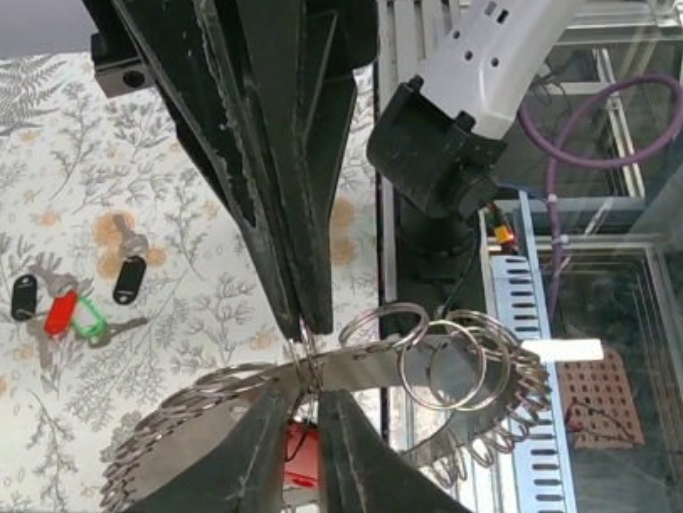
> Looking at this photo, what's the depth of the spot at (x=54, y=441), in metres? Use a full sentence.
From the lens, the spot at (x=54, y=441) is about 0.490m away.
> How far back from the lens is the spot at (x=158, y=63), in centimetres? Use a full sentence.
The distance between the lens and the spot at (x=158, y=63) is 13.0cm.
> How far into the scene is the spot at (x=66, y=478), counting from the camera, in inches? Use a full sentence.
From the viewpoint of this photo, the spot at (x=66, y=478) is 18.6in away.
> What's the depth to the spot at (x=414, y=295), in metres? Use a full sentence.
In this image, the depth of the spot at (x=414, y=295) is roughly 0.539m.
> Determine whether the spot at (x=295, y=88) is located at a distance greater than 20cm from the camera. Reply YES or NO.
NO.
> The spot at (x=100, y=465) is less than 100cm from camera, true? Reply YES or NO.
YES.
